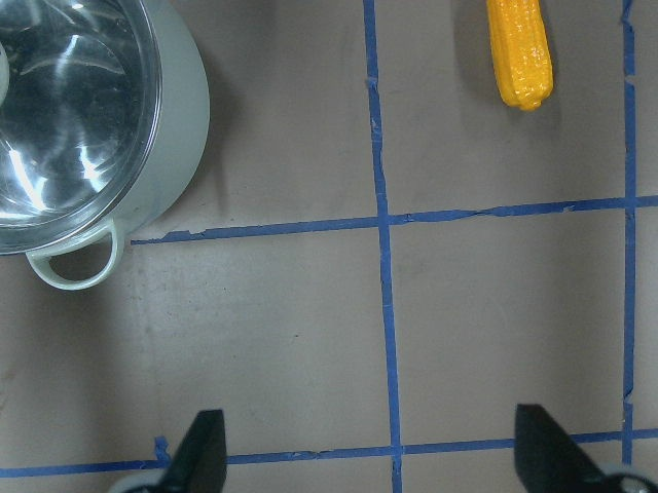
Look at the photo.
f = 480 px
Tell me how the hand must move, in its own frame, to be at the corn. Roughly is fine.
14 cm to the right, 22 cm up, 26 cm forward
